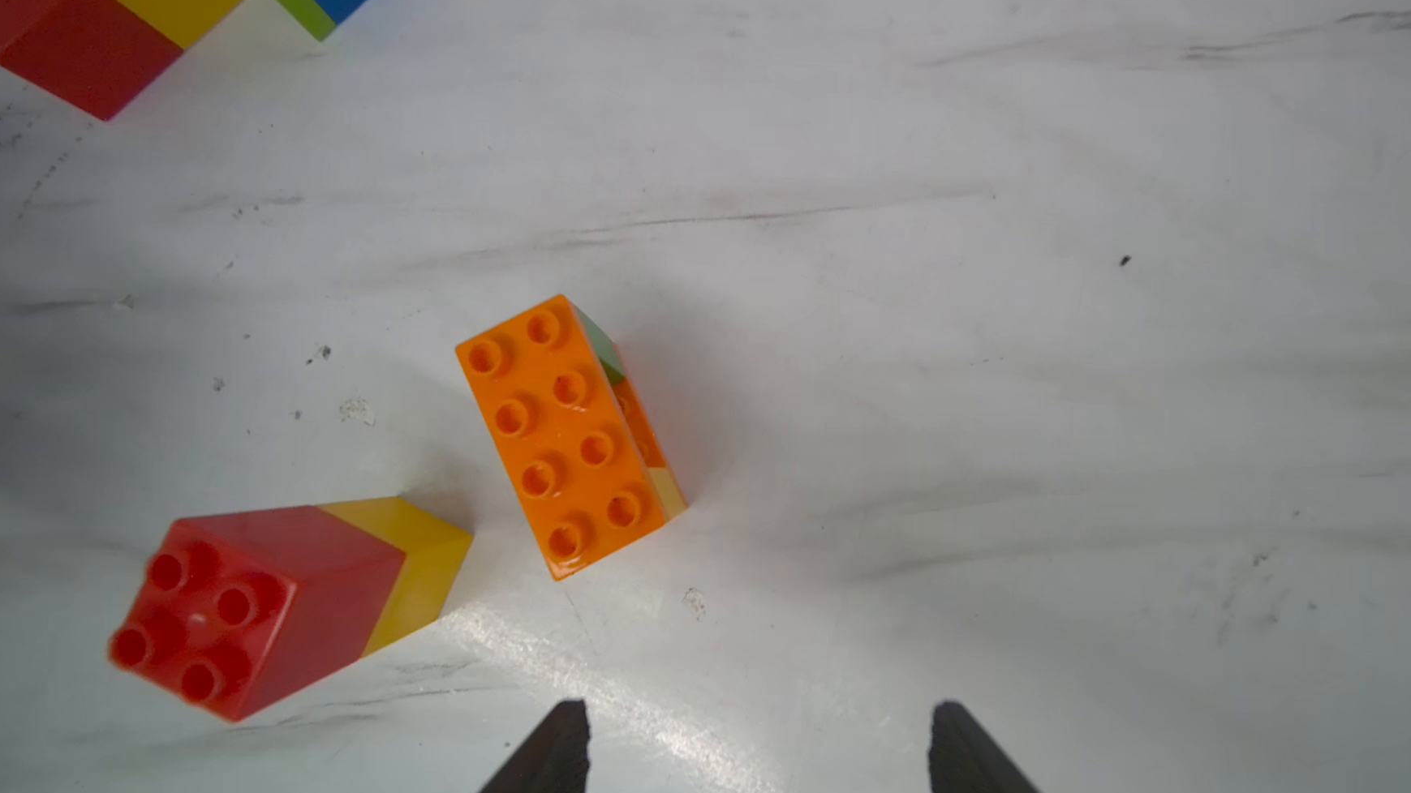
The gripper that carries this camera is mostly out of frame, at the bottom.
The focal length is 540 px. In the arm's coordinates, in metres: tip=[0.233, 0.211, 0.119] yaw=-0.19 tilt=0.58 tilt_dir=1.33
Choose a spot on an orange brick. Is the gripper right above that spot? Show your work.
Orange brick: pixel (577, 446)
Going straight down, the gripper lands at: (751, 619)
Offset right in the picture ≈ -0.046 m
Offset up in the picture ≈ 0.052 m
Picture right, in the arm's axes = (cos(yaw), sin(yaw)) = (cos(-0.19), sin(-0.19)) = (0.982, -0.189)
Picture up, in the arm's axes = (-sin(yaw), cos(yaw)) = (0.189, 0.982)
Move = offset right · picture right + offset up · picture up = -0.046 · (0.982, -0.189) + 0.052 · (0.189, 0.982) = (-0.035, 0.060) m
New position = tip + move = (0.233, 0.211) + (-0.035, 0.060) = (0.198, 0.271) m
Distance to move = √((-0.035)² + 0.060²) = 0.069 m
Lined up (within 0.02 m)? 0.069 ≥ 0.02, so no
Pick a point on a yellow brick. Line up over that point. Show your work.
Yellow brick: pixel (431, 541)
Going straight down, the gripper lands at: (751, 619)
Offset right in the picture ≈ -0.103 m
Offset up in the picture ≈ 0.027 m
Picture right, in the arm's axes = (cos(yaw), sin(yaw)) = (cos(-0.19), sin(-0.19)) = (0.982, -0.189)
Picture up, in the arm's axes = (-sin(yaw), cos(yaw)) = (0.189, 0.982)
Move = offset right · picture right + offset up · picture up = -0.103 · (0.982, -0.189) + 0.027 · (0.189, 0.982) = (-0.096, 0.046) m
New position = tip + move = (0.233, 0.211) + (-0.096, 0.046) = (0.137, 0.257) m
Distance to move = √((-0.096)² + 0.046²) = 0.106 m
Lined up already (within 0.02 m)? 0.106 ≥ 0.02, so no
